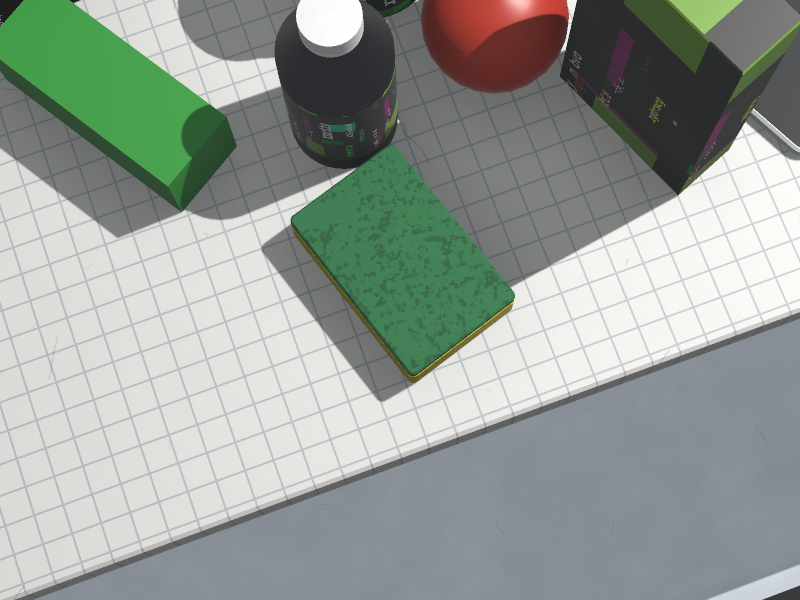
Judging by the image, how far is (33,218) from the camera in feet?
2.722

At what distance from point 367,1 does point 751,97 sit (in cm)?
21.1

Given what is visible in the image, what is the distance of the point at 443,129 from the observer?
2.748 ft

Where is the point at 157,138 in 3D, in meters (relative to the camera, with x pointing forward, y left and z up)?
(0.790, 0.122, 0.081)

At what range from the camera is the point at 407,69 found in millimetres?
846

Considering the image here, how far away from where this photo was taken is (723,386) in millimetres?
1741

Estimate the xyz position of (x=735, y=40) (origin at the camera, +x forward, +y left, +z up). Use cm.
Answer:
(66.2, -14.1, 10.9)

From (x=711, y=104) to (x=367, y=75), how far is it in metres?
0.158

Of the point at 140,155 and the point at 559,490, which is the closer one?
the point at 140,155

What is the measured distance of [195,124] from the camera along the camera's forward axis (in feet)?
2.597

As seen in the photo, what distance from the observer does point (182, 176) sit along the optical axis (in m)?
0.793

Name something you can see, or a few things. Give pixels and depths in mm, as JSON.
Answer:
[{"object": "sponge", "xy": [402, 263], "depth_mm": 794}]

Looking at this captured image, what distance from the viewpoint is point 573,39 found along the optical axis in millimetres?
787

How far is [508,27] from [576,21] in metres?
0.034

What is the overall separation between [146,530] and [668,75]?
33.9 centimetres

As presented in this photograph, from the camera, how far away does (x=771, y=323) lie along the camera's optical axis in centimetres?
81.7

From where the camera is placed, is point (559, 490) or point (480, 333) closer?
point (480, 333)
